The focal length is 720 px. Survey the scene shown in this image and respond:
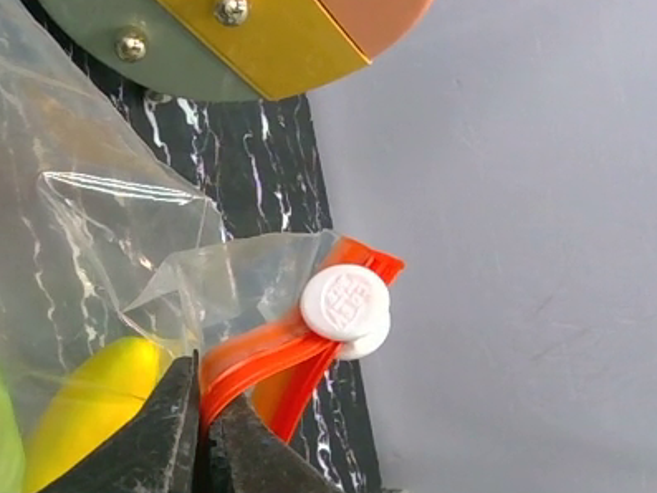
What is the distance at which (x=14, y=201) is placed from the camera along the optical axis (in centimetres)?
24.4

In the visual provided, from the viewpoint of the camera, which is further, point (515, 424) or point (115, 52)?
point (515, 424)

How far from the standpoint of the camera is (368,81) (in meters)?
0.833

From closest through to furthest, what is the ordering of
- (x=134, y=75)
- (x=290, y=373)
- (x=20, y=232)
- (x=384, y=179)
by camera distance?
(x=290, y=373)
(x=20, y=232)
(x=134, y=75)
(x=384, y=179)

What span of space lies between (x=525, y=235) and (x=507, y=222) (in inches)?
0.89

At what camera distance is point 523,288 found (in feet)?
2.536

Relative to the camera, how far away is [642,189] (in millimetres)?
725

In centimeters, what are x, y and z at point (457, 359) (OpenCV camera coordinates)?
(13.7, 12.4, 80.5)

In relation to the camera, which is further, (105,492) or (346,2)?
(346,2)

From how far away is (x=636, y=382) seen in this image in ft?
2.411

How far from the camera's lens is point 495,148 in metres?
0.779

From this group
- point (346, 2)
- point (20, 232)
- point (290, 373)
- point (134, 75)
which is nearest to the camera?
point (290, 373)

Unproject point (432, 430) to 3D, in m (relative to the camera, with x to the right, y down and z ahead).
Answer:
(0.114, 0.208, 0.822)

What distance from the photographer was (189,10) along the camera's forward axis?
429 mm

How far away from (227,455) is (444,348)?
29.06 inches

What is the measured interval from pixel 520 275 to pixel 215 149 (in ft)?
1.141

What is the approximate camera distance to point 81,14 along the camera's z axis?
1.425 ft

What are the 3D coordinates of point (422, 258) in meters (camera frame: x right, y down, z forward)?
(0.100, 0.014, 0.816)

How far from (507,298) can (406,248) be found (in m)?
0.119

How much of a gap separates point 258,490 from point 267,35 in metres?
0.409

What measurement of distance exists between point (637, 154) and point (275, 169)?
339 mm

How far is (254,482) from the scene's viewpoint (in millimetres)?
83

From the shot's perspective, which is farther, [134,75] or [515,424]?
[515,424]
